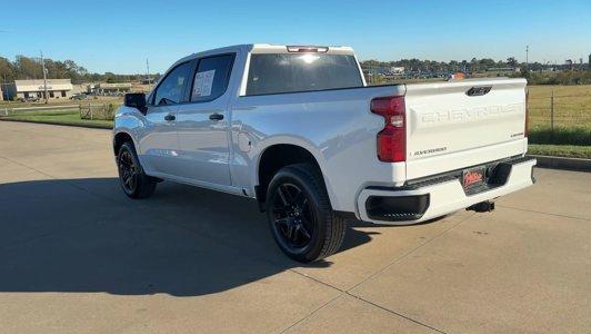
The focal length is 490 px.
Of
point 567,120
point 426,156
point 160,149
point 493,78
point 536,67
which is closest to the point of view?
point 426,156

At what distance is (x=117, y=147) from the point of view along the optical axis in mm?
7541

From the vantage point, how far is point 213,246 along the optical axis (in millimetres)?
4868

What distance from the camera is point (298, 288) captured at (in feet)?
12.5

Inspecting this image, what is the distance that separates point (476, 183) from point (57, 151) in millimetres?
12384

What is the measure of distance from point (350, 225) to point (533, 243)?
1776 millimetres

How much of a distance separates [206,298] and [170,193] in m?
3.96

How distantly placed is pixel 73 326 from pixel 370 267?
7.49ft

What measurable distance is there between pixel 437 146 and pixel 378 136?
19.7 inches

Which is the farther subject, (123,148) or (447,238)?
(123,148)

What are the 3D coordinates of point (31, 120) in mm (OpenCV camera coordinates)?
(-16131, -2823, 30241)

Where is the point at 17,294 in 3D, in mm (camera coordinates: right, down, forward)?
(-2215, 1012, 3951)

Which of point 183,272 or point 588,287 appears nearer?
point 588,287

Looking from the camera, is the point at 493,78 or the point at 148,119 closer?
the point at 493,78

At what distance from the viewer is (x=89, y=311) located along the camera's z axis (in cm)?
360

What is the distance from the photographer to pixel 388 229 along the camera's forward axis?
5.10 m

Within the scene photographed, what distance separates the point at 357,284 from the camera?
3.82 meters

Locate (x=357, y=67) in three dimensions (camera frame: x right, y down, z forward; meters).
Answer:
(0.74, -1.19, 5.88)

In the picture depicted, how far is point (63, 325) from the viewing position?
340 cm

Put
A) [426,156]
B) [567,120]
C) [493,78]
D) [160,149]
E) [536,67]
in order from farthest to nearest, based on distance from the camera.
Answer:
1. [536,67]
2. [567,120]
3. [160,149]
4. [493,78]
5. [426,156]

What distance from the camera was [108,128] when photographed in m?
20.1

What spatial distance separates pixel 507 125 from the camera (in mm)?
4180

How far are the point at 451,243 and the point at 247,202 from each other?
291 cm
